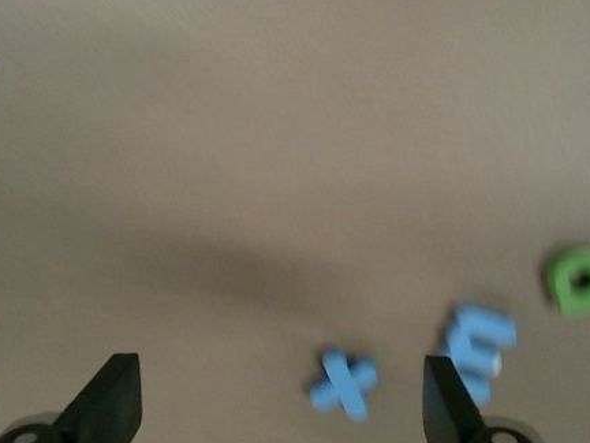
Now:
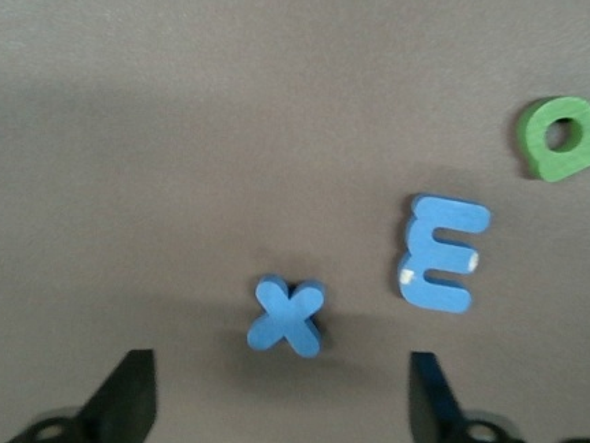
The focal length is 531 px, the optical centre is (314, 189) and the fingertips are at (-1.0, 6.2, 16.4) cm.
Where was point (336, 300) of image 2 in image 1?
[386, 380]
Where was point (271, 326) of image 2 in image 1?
[331, 392]
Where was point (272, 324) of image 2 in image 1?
[333, 391]
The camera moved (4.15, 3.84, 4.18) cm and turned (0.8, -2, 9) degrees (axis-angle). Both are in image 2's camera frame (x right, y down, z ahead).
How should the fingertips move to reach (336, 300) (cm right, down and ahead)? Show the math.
In image 1: (386, 380)
Lens distortion: small
Corrected for the turn = (386, 380) rotated by (-0.8, 2, -9) degrees = (435, 374)
Disparity in x = 435 − 336 = 99 px
Pixels from centre = 435 − 314 = 121 px
Depth = (focal length × move right − pixels from centre × move ahead) / disparity = (531 × 4.15 − 121 × 4.18) / 99 = (2203.65 − 505.78) / 99 = 1697.87 / 99 = 17.2 cm
Right of the camera = (x − centre x) × depth / focal length = (336 − 314) × 17.2 / 531 = 0.7 cm
Down from the camera = (y − centre y) × depth / focal length = (300 − 189) × 17.2 / 531 = 3.6 cm
Offset = (right, down, depth) − fingertips = (0.7, 3.6, 17.2) − (-1.0, 6.2, 16.4) = (1.7, -2.6, 0.8) cm
Between the fingers? no
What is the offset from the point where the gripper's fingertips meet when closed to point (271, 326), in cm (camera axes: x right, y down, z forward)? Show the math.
In image 1: (331, 392)
Lens distortion: small
Corrected for the turn = (331, 392) rotated by (-0.8, 2, -9) degrees = (382, 394)
Disparity in x = 382 − 271 = 111 px
Pixels from centre = 382 − 314 = 68 px
Depth = (focal length × move right − pixels from centre × move ahead) / disparity = (531 × 4.15 − 68 × 4.18) / 111 = (2203.65 − 284.24) / 111 = 1919.41 / 111 = 17.3 cm
Right of the camera = (x − centre x) × depth / focal length = (271 − 314) × 17.3 / 531 = -1.4 cm
Down from the camera = (y − centre y) × depth / focal length = (326 − 189) × 17.3 / 531 = 4.5 cm
Offset = (right, down, depth) − fingertips = (-1.4, 4.5, 17.3) − (-1.0, 6.2, 16.4) = (-0.4, -1.7, 0.9) cm
Between the fingers? maybe
